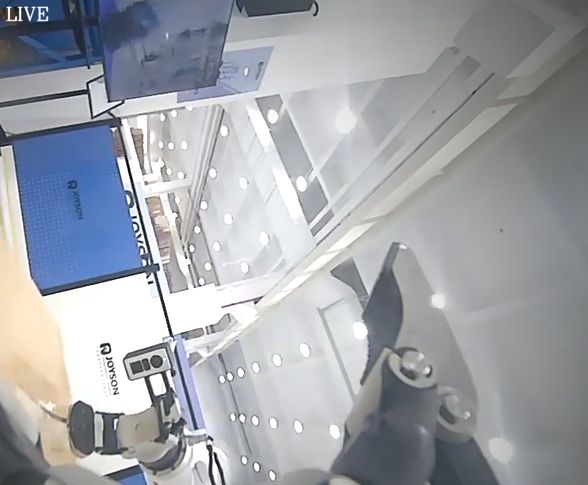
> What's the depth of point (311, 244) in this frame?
20.9 feet
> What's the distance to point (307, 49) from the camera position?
12.7 feet
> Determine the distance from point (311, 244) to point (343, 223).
2.3 feet
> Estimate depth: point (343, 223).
19.3 feet
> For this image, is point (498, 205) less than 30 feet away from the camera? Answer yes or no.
yes
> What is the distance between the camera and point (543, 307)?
15.5 feet
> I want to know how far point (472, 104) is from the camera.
16.3 feet
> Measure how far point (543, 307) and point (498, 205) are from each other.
3.9 feet
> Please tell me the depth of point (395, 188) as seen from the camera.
18.4 feet
